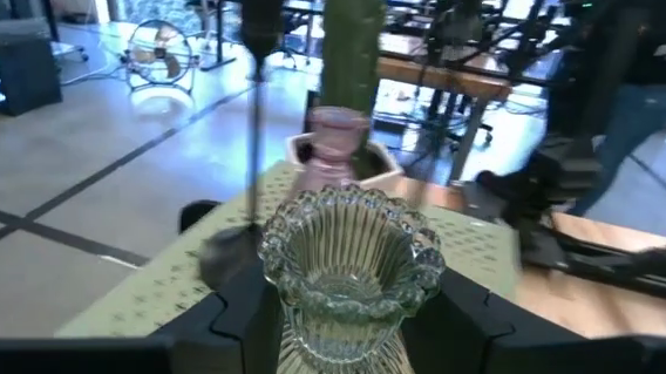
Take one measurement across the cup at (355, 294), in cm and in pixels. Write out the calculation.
Actual size ≈ 3.3 cm
Edges: (279, 294), (435, 294)
Apparent size = 435 - 279 = 156 px
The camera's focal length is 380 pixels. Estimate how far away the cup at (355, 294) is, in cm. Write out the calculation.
Depth = focal length * actual size / apparent size = 380 * 3.3 / 156 = 8.0 cm
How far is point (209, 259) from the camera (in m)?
0.247
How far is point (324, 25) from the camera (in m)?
0.369
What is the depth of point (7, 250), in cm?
153.1
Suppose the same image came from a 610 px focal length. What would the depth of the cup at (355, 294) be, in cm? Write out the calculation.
Depth = focal length * actual size / apparent size = 610 * 3.3 / 156 = 12.9 cm
